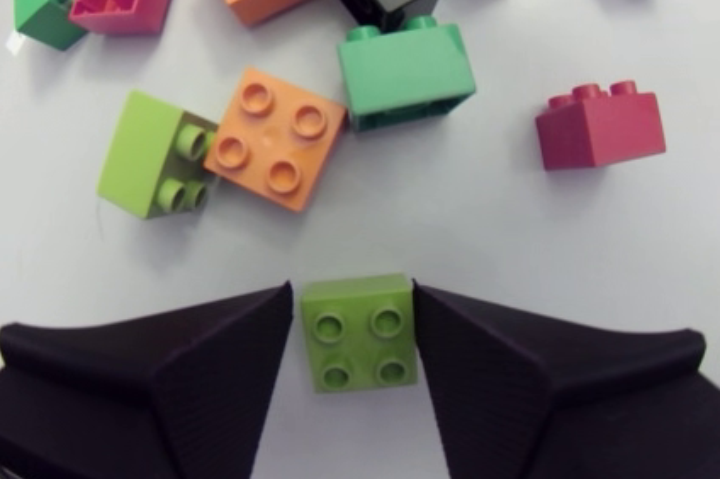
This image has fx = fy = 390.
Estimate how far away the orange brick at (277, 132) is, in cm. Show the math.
Actual size ≈ 3.2 cm
Opposite edges: (250, 191), (299, 87)
Size in the image = sqrt((299 - 250)^2 + (191 - 87)^2) = 115 px
Distance from the camera = focal length * actual size / size in the image = 390 * 3.2 / 115 = 10.9 cm
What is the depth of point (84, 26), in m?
0.11
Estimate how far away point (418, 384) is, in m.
0.12
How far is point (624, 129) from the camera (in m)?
0.09
